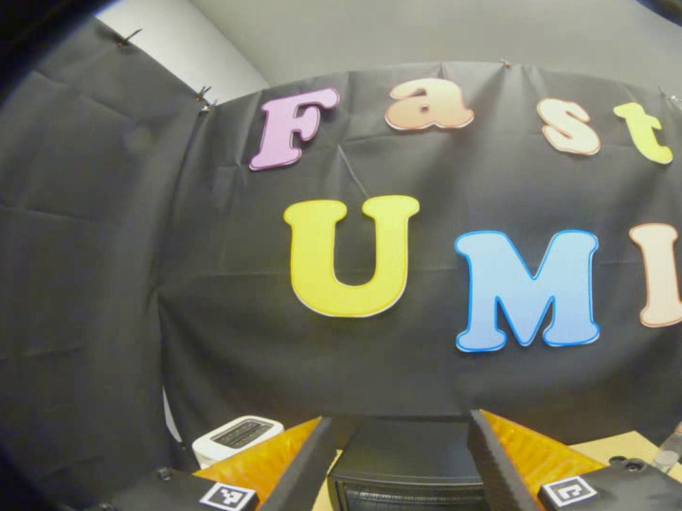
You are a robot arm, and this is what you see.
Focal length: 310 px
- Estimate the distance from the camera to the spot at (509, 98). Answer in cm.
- About 71.8 cm.
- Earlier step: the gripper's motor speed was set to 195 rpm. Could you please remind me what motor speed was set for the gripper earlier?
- The gripper's motor speed was set to 195 rpm.
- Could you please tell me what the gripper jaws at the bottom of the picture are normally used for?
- Grasping and holding objects
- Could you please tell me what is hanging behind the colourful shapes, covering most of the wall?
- A black cloth backdrop
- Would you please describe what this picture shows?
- A gripper with two orange and black fingers faces a black cloth backdrop decorated with large colourful letters, with a dark object and a white device below.
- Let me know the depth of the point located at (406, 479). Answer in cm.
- Around 32.7 cm.
